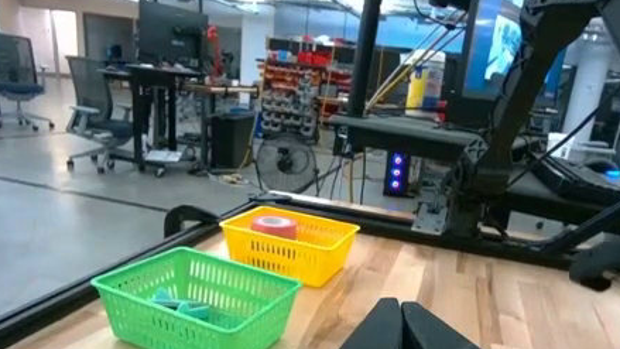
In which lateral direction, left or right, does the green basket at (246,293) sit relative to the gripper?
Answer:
left
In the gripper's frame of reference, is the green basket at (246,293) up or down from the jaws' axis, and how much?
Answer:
down 17.9 centimetres
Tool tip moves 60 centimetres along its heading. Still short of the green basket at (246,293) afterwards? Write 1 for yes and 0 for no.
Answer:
0
